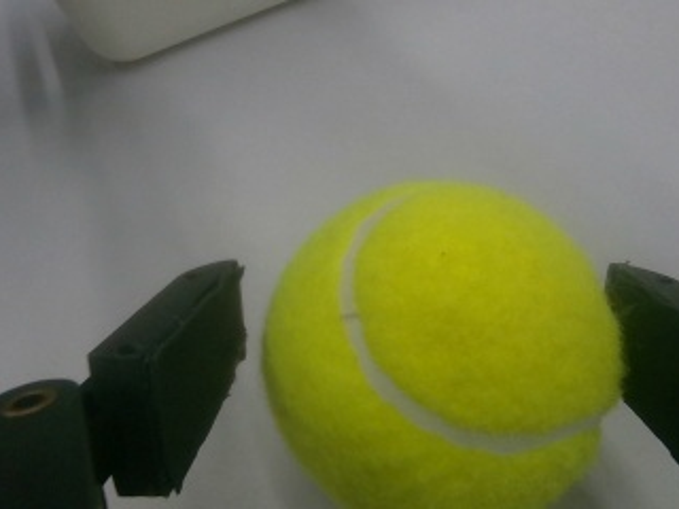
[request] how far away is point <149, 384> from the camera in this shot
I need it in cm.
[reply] Around 6.3 centimeters.
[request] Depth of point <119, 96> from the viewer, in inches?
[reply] Around 8.6 inches.
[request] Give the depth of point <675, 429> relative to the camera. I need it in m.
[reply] Around 0.068 meters.
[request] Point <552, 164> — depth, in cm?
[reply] Around 15.9 centimeters.
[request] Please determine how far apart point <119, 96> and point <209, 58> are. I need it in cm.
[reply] Around 4.4 centimeters.
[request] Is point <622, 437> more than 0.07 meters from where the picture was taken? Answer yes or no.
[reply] Yes.
